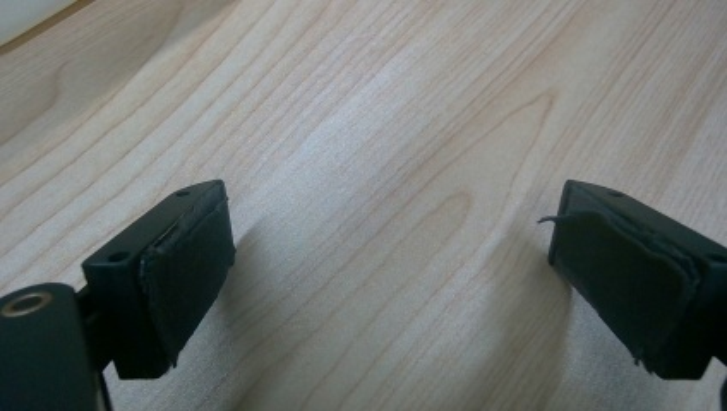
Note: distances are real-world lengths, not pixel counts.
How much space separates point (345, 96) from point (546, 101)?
65 millimetres

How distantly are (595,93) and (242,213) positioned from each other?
0.119 m

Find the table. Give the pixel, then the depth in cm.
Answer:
(386, 129), 11.6 cm

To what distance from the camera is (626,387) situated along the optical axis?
0.087 meters

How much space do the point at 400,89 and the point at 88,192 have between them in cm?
9.9

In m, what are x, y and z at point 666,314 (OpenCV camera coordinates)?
(0.046, 0.016, 0.056)

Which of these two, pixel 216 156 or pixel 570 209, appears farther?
pixel 216 156

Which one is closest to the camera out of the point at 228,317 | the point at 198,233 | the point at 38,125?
the point at 198,233

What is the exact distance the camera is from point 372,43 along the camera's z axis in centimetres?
13.0

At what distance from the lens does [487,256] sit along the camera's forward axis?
0.100 m

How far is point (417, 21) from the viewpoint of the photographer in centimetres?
13.5

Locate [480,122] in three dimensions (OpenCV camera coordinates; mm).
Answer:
(37, -26, 117)

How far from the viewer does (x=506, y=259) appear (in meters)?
0.100

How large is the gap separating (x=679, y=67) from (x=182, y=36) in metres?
0.173

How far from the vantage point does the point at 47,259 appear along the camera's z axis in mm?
100

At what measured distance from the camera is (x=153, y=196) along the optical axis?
4.21 inches

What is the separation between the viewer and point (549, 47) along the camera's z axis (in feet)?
0.427

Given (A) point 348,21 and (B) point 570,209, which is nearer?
(B) point 570,209
